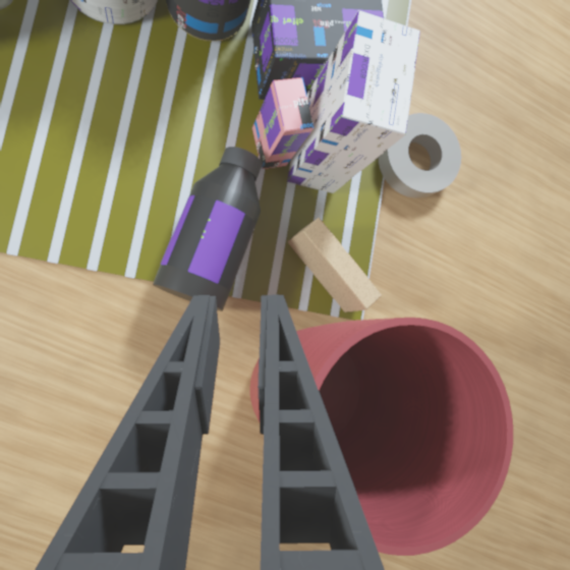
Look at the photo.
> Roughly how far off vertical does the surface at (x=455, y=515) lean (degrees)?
Approximately 0°.
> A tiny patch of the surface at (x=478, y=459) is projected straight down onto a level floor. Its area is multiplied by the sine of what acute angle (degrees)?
Approximately 0°.
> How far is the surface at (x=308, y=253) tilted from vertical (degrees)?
Approximately 0°.
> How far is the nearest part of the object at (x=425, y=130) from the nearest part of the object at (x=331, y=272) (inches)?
Approximately 3.5 inches.
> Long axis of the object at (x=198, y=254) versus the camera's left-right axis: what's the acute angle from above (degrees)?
Approximately 70°.
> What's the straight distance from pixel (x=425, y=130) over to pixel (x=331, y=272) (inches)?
Approximately 6.2 inches.
